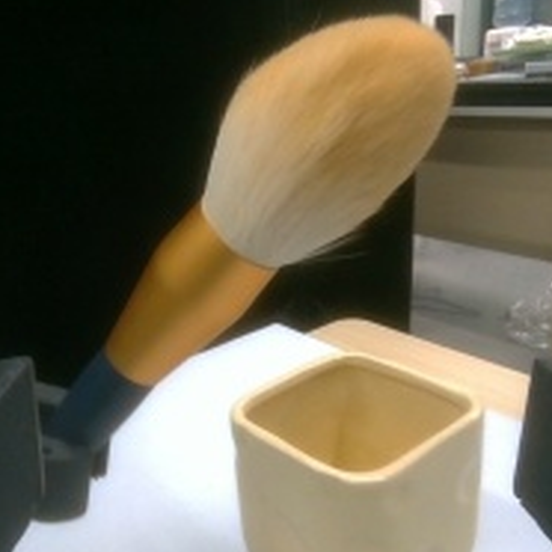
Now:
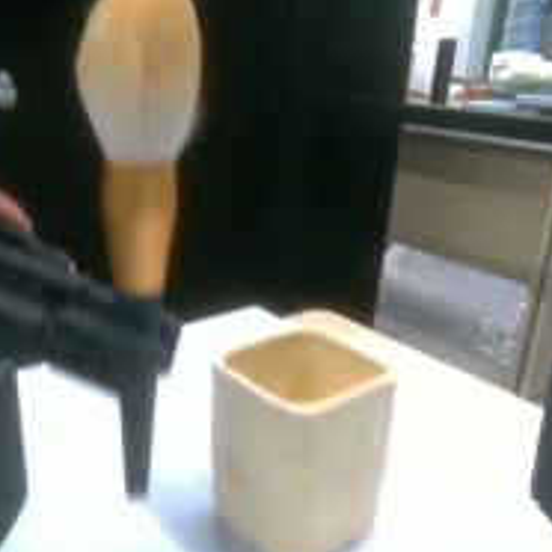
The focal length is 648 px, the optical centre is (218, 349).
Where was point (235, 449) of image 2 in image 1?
[275, 530]
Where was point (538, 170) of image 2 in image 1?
out of view
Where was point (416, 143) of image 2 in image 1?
hidden
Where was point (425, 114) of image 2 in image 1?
hidden
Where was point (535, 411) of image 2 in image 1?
out of view
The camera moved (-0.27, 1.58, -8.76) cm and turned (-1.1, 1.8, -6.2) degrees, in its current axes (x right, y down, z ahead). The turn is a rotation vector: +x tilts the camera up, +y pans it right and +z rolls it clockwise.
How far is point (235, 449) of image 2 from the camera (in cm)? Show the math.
In image 1: (275, 530)
Lens distortion: small
Corrected for the turn = (275, 530) rotated by (1.1, -1.8, 6.2) degrees = (235, 520)
Shift in y = 520 − 449 = 71 px
Pixels from centre = 520 − 349 = 171 px
Depth = (focal length × move down − pixels from centre × move ahead) / shift = (648 × 1.58 − 171 × (-8.76)) / 71 = (1023.84 − (-1497.96)) / 71 = 2521.8 / 71 = 35.5 cm
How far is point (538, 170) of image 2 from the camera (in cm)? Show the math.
In image 1: out of view, so can't triangulate
Depth by eye ≈ 157.5 cm
